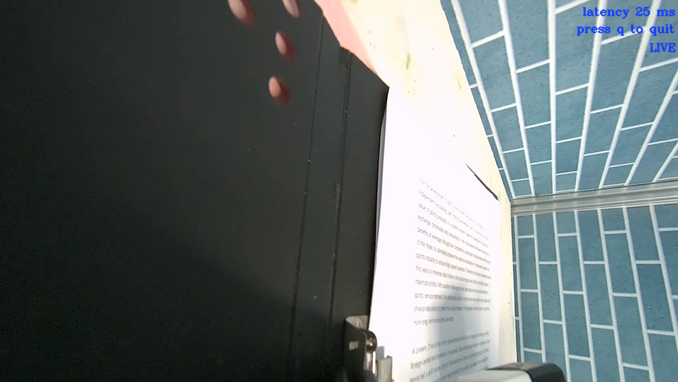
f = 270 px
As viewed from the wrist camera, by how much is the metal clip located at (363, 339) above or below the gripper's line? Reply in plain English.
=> To line the gripper up with the metal clip located at (363, 339) in its own frame, it must move 0.4 inches up.
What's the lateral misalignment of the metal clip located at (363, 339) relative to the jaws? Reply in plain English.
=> The lateral move that lines the hand up with the metal clip located at (363, 339) is 0.2 inches to the right.
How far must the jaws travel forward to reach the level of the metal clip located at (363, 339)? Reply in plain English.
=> Counting only the direction the gripper points, the metal clip located at (363, 339) is ahead of the jaw tips by 0.3 inches.
